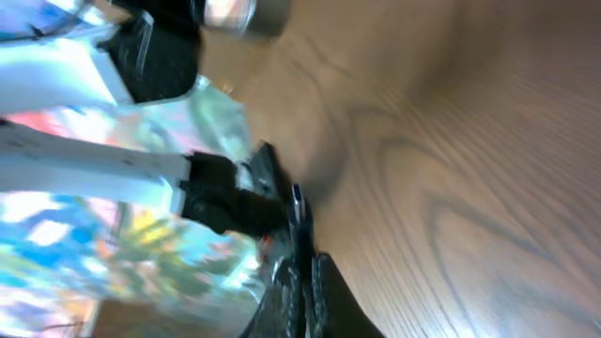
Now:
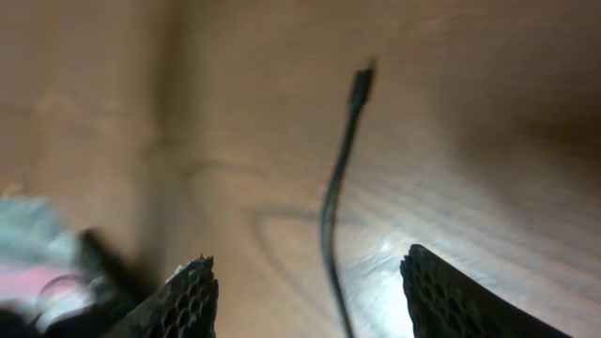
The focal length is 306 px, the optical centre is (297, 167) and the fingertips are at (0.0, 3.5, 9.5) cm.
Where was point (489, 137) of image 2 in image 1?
out of view
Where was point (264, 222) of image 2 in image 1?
[441, 211]
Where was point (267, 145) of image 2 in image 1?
[481, 154]
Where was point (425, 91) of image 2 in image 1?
out of view
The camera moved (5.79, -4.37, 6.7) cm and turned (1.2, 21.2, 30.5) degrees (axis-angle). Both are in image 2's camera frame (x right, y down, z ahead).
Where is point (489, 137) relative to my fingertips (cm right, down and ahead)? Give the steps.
Match in image 1: out of view, so can't triangulate
Estimated depth ≈ 15.5 cm
Right of the camera = (x − centre x) × depth / focal length = (489 − 297) × 15.5 / 306 = 9.7 cm
Down from the camera = (y − centre y) × depth / focal length = (137 − 167) × 15.5 / 306 = -1.5 cm
From the fingertips = (right, down, depth) − fingertips = (9.7, -1.5, 15.5) − (0.0, 3.5, 9.5) = (9.7, -5.0, 6.0) cm
Would closing now pinch that exact spot? no
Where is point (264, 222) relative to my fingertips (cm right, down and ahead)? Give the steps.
Match in image 1: (441, 211)
Lens distortion: small
With the camera's turn undone = (441, 211) rotated by (-1.2, -21.2, -30.5) degrees = (327, 169)
Shift in x = 327 − 264 = 63 px
Pixels from centre = 327 − 297 = 30 px
Depth = (focal length × move right − pixels from centre × move ahead) / shift = (306 × 5.79 − 30 × 6.7) / 63 = (1771.74 − 201) / 63 = 1570.74 / 63 = 24.9 cm
Right of the camera = (x − centre x) × depth / focal length = (264 − 297) × 24.9 / 306 = -2.7 cm
Down from the camera = (y − centre y) × depth / focal length = (222 − 167) × 24.9 / 306 = 4.5 cm
From the fingertips = (right, down, depth) − fingertips = (-2.7, 4.5, 24.9) − (0.0, 3.5, 9.5) = (-2.7, 1.0, 15.4) cm
Would closing now pinch that exact spot? no
